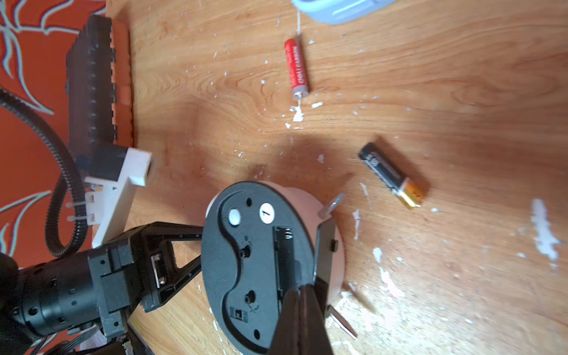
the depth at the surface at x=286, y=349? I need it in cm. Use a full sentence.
Looking through the camera, the surface at x=286, y=349 is about 7.0 cm away.

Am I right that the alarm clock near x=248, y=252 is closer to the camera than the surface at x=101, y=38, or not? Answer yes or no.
yes

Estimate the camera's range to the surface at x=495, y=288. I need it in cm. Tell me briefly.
The scene depth at the surface at x=495, y=288 is 13.4 cm.

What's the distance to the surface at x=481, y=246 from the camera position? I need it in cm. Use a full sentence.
The camera is separated from the surface at x=481, y=246 by 13.7 cm.

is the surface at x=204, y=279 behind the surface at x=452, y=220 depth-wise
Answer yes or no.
yes

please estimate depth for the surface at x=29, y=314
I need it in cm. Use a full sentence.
In this image, the depth of the surface at x=29, y=314 is roughly 21.2 cm.

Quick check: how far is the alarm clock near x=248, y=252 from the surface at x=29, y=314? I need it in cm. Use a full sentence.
A straight line from the alarm clock near x=248, y=252 to the surface at x=29, y=314 would be 17.9 cm long.

